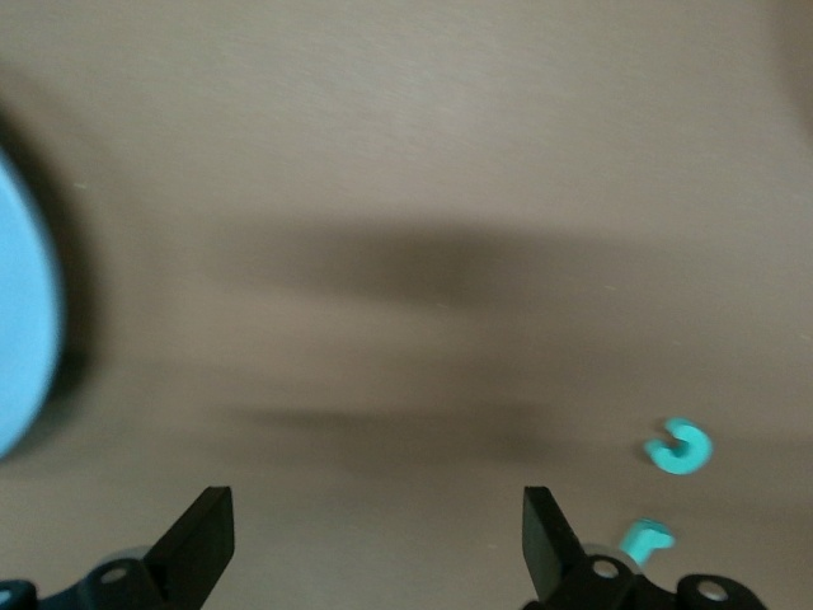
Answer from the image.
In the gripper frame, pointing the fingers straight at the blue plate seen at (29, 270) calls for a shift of 144 mm left and 75 mm up.
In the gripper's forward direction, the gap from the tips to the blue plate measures 40 mm.
